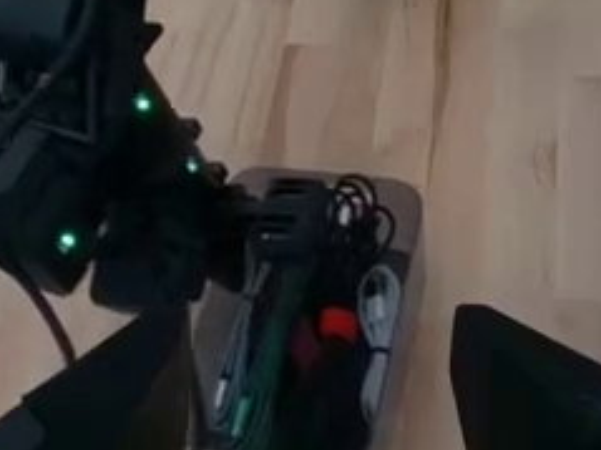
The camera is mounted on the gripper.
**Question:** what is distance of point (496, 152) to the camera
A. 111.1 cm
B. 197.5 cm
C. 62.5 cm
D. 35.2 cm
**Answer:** C.

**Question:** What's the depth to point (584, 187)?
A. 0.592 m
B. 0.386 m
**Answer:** A.

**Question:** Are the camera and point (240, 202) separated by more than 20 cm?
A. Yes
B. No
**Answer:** A.

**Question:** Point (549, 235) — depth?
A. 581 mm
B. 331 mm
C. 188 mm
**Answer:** A.

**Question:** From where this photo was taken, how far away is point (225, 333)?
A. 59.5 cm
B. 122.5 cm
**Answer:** A.

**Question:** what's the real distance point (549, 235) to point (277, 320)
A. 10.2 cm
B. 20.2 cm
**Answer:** B.

